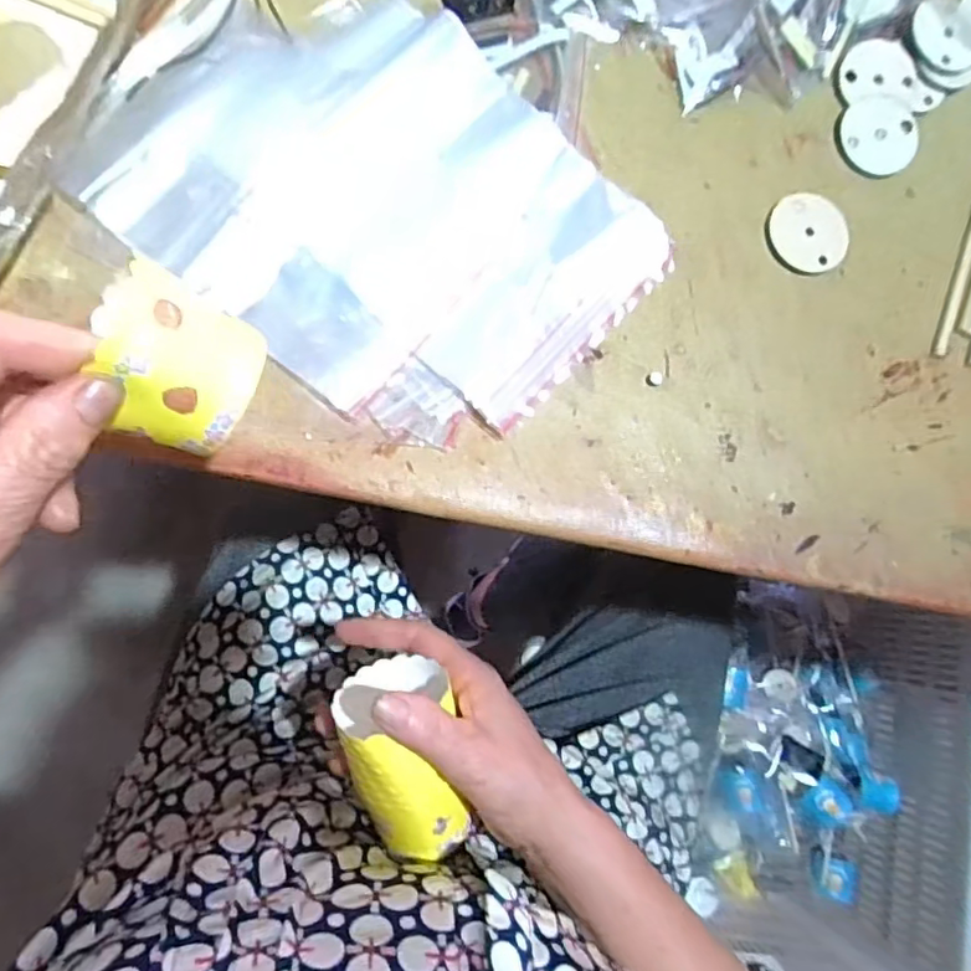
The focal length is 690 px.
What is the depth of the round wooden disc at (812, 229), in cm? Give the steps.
Endpoints: (765, 234), (850, 234)
Real size ≈ 4.3 cm
Size in pixels = 850 − 765 = 85 px
Depth = focal length × real size / size in pixels = 690 × 4.3 / 85 = 34.9 cm
